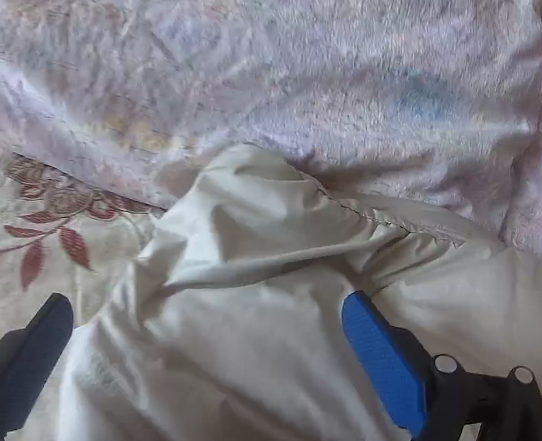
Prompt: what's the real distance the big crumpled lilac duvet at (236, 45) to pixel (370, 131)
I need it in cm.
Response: about 10.8 cm

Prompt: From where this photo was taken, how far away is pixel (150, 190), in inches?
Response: about 8.3 in

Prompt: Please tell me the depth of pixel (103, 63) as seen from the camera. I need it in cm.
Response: about 19.0 cm

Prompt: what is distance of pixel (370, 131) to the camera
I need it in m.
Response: about 0.209 m

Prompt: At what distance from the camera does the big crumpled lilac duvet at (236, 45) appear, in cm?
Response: about 19.9 cm

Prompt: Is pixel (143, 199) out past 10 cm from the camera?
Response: yep

